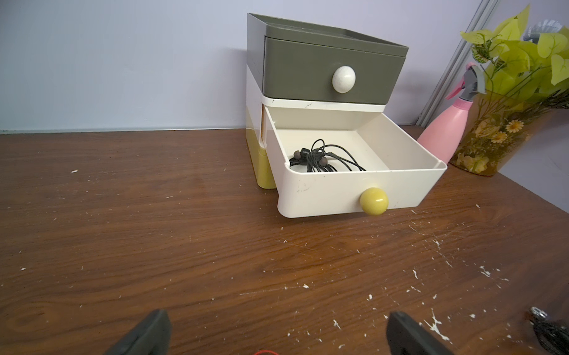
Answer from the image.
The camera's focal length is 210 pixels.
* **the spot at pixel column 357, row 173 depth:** 0.216 metres.
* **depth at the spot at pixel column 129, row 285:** 0.218 metres.
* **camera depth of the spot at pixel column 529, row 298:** 0.278 metres.
